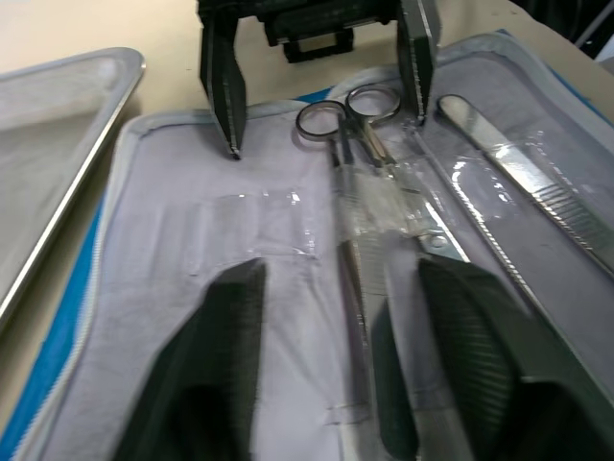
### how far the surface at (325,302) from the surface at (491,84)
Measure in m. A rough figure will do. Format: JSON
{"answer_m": 0.10}

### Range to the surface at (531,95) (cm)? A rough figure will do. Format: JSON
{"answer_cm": 13}

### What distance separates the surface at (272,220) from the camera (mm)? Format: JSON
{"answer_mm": 123}

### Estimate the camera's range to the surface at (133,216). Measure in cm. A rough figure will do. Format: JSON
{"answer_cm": 13}

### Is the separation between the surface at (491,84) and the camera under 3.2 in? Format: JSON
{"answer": false}

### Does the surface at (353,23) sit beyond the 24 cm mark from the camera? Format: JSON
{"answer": false}

